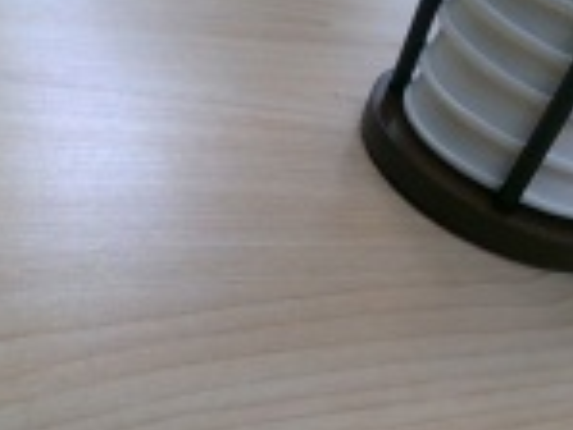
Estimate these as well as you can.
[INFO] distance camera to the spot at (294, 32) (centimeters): 34.4
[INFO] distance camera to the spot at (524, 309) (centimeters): 23.9
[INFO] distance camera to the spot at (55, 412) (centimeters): 16.2
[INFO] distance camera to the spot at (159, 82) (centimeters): 28.0
